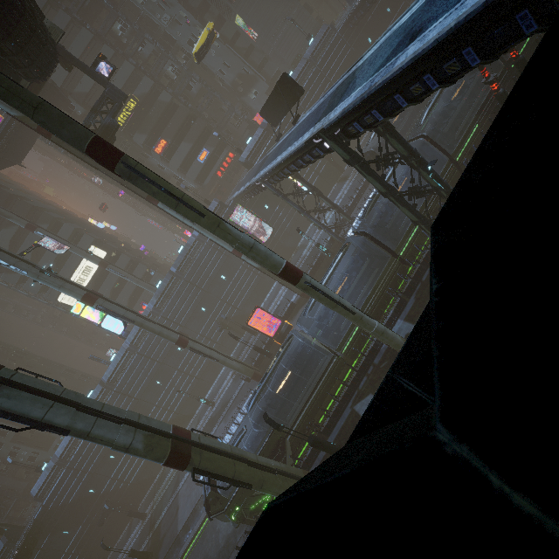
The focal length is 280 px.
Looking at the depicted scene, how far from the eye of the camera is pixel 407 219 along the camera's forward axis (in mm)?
20484

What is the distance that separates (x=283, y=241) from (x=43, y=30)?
1230 inches

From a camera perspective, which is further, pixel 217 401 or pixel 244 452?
pixel 217 401

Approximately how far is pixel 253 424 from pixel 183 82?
5242 cm

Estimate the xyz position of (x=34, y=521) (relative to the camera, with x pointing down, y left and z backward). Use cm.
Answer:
(3238, 3273, -3734)

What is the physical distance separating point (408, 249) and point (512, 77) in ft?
51.9

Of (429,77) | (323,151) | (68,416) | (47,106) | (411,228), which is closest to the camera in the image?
(429,77)

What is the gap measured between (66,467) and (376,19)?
3095 inches

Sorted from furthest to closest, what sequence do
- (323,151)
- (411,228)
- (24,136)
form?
(24,136), (411,228), (323,151)

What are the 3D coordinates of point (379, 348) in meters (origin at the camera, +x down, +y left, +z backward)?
(4.82, -6.94, -19.39)

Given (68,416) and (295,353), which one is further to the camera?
(295,353)

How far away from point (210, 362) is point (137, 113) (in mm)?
39723

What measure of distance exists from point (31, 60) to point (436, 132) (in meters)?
27.8

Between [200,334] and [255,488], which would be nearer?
[255,488]

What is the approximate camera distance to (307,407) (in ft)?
64.8

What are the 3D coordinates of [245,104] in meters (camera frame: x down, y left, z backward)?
(-31.64, 6.08, -50.50)

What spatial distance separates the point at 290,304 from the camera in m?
33.2

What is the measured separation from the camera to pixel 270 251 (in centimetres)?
1321

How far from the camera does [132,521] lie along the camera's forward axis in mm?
41156

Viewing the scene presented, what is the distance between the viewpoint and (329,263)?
3203 centimetres

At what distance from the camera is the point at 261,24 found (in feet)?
156

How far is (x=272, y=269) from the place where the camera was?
1339cm

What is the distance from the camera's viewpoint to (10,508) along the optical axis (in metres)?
47.1
